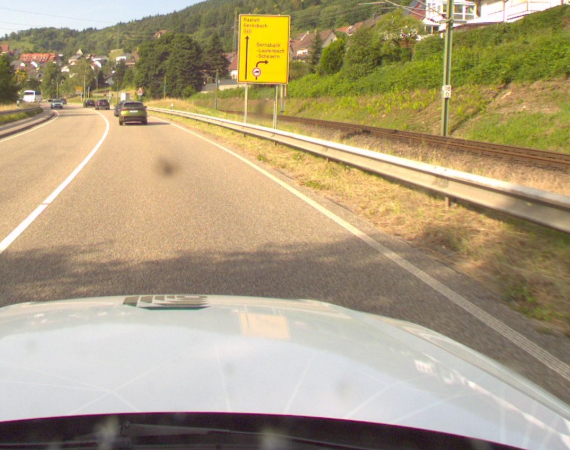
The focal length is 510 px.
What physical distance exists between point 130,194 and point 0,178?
137 inches

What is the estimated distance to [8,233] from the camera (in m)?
5.57

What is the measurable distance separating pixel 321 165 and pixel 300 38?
36.5 feet

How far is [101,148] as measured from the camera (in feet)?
51.1

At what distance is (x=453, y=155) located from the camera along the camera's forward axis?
48.0ft

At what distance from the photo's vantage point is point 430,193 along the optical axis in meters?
7.45

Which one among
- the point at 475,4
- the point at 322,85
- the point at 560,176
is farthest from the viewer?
the point at 475,4

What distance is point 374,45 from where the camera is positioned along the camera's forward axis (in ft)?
173

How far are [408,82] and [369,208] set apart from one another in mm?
38104

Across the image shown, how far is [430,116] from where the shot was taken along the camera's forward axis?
3357 centimetres

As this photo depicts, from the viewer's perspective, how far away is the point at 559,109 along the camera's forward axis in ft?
77.2

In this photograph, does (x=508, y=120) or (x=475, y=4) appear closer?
(x=508, y=120)

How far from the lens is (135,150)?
15.0m

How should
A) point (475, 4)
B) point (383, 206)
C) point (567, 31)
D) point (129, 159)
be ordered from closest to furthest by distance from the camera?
point (383, 206), point (129, 159), point (567, 31), point (475, 4)

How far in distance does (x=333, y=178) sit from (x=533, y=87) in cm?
2246

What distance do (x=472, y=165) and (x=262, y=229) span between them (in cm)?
842

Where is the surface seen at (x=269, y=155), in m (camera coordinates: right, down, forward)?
(-0.41, -1.67, 12.99)

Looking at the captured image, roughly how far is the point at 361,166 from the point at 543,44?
1041 inches

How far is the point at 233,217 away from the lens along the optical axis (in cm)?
694

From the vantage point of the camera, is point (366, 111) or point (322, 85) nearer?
point (366, 111)

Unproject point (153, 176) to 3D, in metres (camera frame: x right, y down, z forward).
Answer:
(-2.66, -0.91, 10.27)

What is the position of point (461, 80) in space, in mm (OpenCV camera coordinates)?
(11060, -9310, 35705)

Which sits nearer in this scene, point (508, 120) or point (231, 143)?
point (231, 143)
